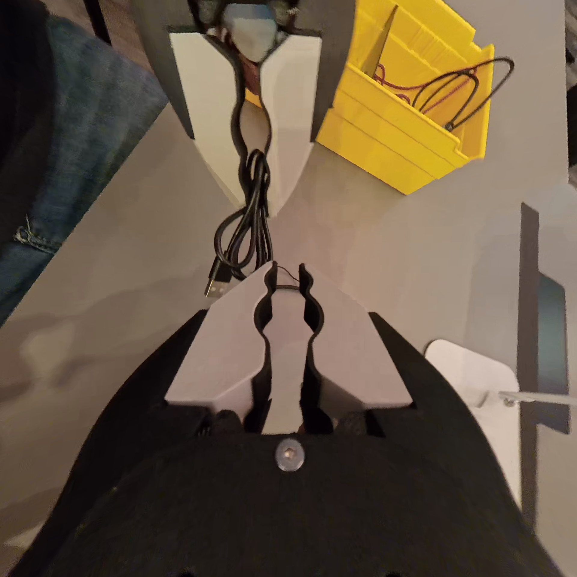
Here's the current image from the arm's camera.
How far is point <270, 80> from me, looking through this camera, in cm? Depth: 11.4cm.
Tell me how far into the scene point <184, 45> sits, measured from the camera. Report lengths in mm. The depth is 106mm.
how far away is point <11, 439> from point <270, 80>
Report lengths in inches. Estimated: 11.6in.
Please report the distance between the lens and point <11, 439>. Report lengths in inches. That's 7.0in.
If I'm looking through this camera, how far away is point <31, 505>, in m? Roughly 0.175m from the viewpoint.
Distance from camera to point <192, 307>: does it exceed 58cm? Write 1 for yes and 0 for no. 0
